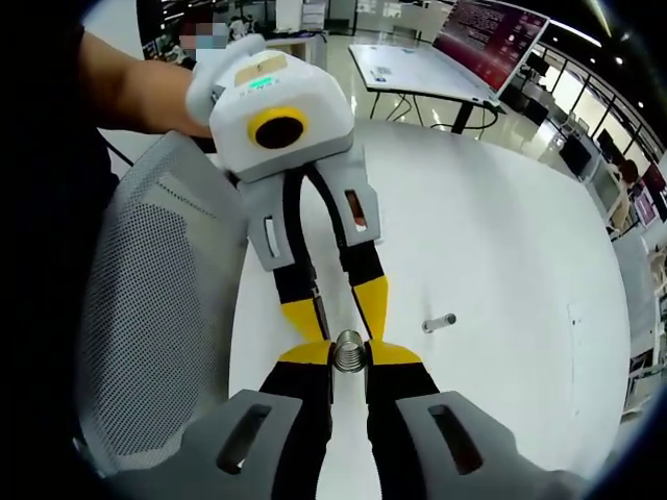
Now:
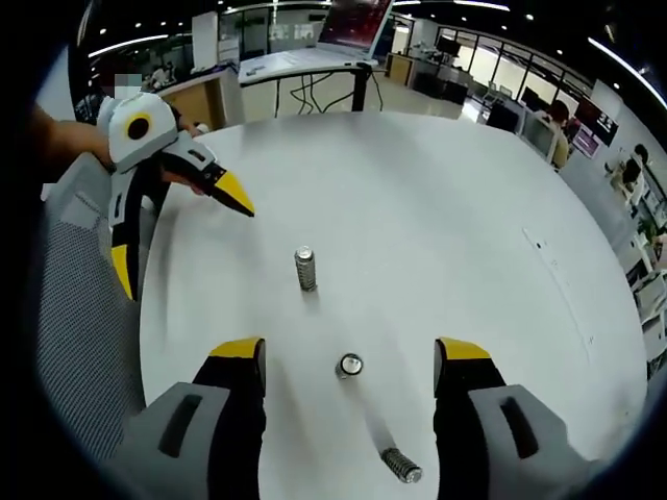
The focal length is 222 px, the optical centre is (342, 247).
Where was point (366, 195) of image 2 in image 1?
[466, 246]
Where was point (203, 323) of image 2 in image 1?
hidden
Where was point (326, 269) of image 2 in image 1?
[426, 313]
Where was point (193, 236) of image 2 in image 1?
hidden
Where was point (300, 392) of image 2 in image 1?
hidden
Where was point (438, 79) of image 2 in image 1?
[522, 94]
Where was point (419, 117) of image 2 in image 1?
[513, 155]
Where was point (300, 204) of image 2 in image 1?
[412, 242]
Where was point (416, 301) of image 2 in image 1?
[479, 353]
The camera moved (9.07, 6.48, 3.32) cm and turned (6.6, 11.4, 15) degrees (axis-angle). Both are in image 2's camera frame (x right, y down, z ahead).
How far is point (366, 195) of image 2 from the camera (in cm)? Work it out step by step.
Match in image 1: (466, 246)
Lens distortion: too large to triangulate
Estimated depth ≈ 29.8 cm
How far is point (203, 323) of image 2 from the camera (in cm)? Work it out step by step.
Match in image 1: hidden, so can't triangulate
Estimated depth ≈ 17.6 cm
